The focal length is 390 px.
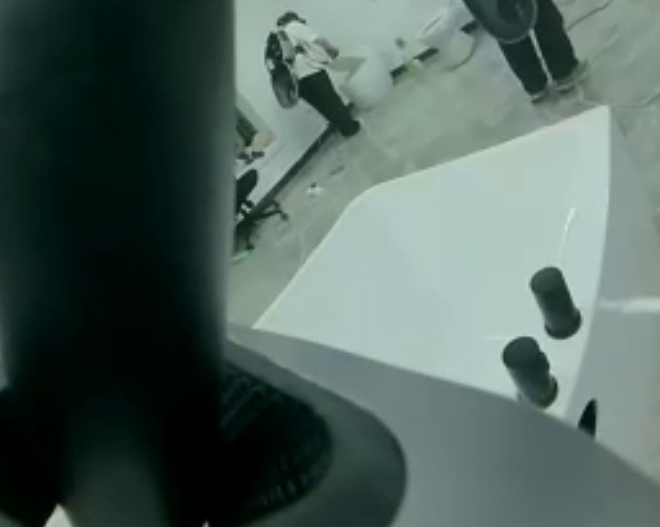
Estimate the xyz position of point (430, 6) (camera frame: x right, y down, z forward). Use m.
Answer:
(1.023, -2.051, 3.059)

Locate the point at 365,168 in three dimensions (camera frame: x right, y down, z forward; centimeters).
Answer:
(28.8, -68.7, 302.2)

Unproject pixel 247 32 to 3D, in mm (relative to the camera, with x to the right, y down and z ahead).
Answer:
(-715, -2409, 3636)

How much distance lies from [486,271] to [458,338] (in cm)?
20.1

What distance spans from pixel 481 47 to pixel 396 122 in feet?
3.051

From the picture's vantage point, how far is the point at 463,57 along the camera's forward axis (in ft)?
10.263

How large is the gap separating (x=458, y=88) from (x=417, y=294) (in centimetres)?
235.1

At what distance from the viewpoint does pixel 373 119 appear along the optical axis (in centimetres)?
369.5

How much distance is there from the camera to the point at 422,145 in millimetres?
2731

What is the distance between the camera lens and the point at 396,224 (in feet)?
3.773

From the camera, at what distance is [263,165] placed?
12.281ft

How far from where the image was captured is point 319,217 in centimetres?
285.1

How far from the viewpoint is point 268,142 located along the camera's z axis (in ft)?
12.425

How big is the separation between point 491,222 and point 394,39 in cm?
356.1

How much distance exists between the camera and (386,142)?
3135mm

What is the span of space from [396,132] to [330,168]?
0.661 m

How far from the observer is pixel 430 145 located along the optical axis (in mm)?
2660
